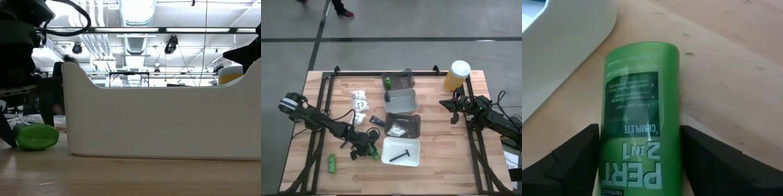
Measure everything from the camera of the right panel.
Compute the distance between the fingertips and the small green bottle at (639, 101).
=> Distance is 2.2 centimetres.
